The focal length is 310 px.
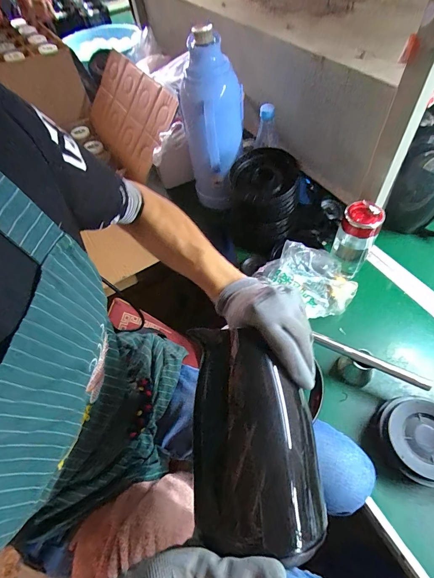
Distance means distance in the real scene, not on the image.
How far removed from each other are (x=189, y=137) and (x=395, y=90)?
41.4 cm

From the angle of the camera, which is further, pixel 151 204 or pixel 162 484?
pixel 162 484

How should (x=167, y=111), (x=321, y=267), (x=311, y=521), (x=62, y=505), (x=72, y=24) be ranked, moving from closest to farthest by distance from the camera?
(x=311, y=521) < (x=62, y=505) < (x=321, y=267) < (x=167, y=111) < (x=72, y=24)

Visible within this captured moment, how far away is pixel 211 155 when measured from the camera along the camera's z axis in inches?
26.96

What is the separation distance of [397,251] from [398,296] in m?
0.197

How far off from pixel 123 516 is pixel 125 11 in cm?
243.7

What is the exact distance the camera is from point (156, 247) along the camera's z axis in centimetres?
43.4

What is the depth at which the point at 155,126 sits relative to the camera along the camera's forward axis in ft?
2.574

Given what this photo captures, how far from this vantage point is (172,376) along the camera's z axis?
0.503 meters

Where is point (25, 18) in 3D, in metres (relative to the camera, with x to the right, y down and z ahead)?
(-0.668, -0.947, 1.086)

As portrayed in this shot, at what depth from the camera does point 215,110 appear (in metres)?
0.640

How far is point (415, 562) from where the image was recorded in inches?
16.56

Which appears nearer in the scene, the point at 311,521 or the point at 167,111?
the point at 311,521

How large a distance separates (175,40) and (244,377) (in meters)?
1.088

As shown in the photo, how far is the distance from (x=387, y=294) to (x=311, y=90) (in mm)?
477

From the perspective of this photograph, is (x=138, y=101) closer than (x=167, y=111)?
No

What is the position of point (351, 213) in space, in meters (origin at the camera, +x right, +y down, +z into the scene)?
(0.245, -0.138, 0.565)

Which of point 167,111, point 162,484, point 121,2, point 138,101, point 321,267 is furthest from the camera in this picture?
point 121,2

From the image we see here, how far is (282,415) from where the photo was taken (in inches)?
11.96

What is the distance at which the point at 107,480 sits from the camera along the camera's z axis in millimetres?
436

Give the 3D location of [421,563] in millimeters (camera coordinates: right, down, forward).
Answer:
(282, 379, 429)

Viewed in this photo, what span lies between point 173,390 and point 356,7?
0.832 metres

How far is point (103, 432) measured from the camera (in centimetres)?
41.2
